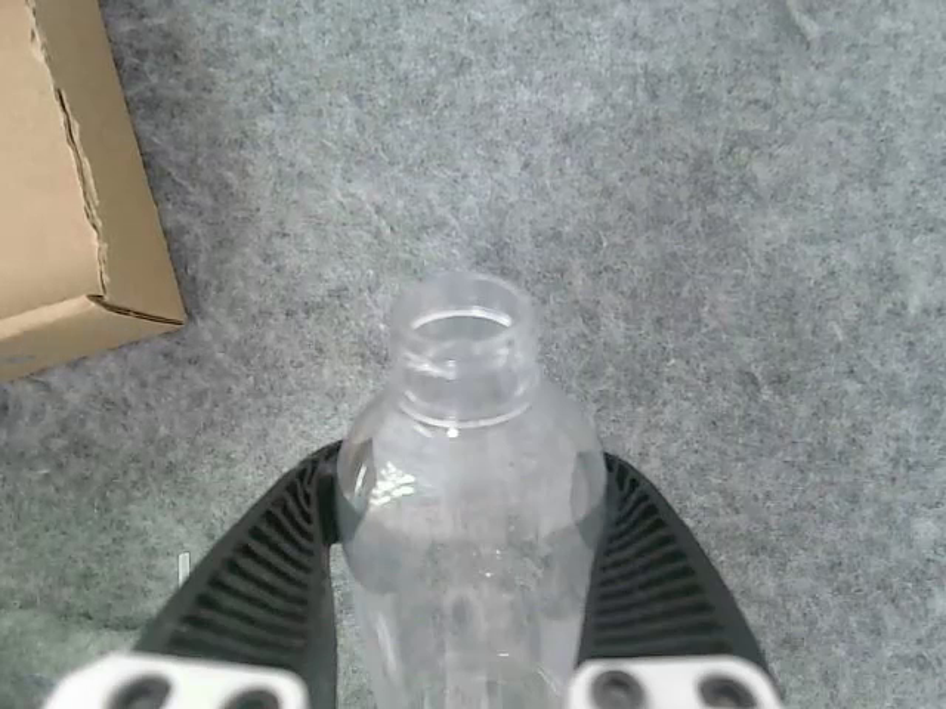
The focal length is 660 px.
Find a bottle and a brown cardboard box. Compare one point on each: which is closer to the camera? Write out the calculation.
Bottle: pixel (470, 501), depth ≈ 11.5 cm
Brown cardboard box: pixel (64, 107), depth ≈ 16.8 cm
Depths: 11.5 < 16.8
Answer: bottle
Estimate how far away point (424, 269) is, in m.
0.218
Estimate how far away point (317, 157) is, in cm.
21.9
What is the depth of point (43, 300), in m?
0.217
